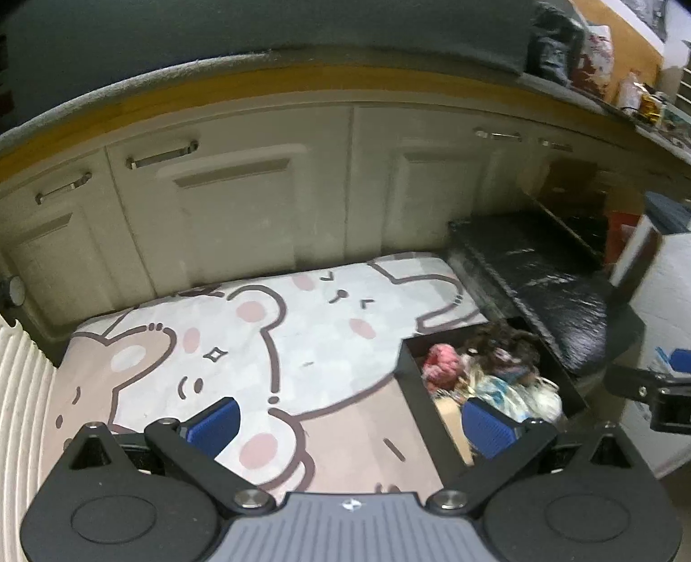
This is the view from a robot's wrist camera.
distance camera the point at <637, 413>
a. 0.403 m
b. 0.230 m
a.
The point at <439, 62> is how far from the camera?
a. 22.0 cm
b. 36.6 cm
b.
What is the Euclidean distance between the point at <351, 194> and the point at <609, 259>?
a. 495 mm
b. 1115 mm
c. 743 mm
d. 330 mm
a.
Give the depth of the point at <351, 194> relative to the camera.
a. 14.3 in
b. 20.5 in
b.
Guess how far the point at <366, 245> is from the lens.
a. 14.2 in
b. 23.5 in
b.
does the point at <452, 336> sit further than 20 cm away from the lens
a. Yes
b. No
a.
